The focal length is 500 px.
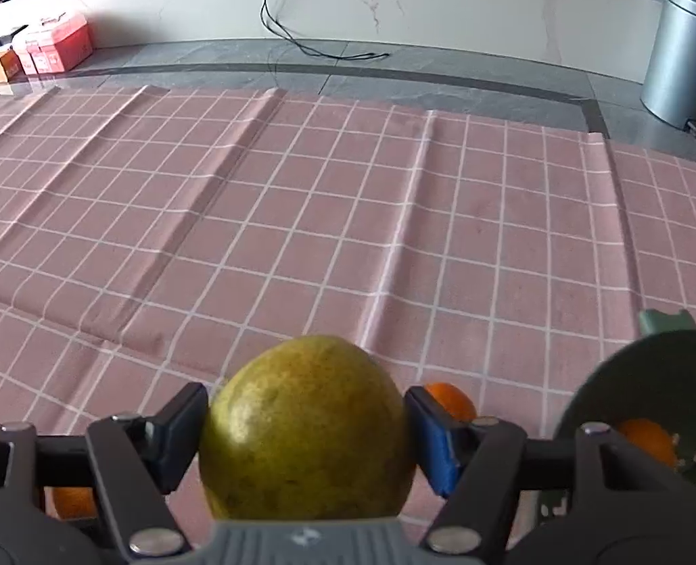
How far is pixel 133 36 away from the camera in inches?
66.00

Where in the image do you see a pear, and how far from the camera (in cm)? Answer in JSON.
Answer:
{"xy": [308, 429], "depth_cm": 10.4}

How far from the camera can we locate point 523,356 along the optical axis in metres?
0.304

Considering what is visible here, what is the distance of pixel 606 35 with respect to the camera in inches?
51.85

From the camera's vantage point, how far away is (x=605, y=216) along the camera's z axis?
0.385m

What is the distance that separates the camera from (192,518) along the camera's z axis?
0.226 m

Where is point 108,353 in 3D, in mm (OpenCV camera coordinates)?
(-160, 49, 312)

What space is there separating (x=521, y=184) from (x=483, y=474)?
377mm

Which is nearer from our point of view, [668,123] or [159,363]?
[159,363]

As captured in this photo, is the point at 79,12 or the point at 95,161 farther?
the point at 79,12

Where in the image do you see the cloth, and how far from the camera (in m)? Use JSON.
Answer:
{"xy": [247, 226], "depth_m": 0.389}

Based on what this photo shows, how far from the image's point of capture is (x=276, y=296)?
1.123 ft

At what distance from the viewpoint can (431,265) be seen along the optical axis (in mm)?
356

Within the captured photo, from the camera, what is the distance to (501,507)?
0.067m

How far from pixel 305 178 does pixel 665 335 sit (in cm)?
30.9

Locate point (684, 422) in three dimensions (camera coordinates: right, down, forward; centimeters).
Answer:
(19.8, 8.2, 24.1)

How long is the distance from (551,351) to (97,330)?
30.5 centimetres

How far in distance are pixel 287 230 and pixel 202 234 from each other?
6.7cm

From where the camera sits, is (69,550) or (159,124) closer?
(69,550)
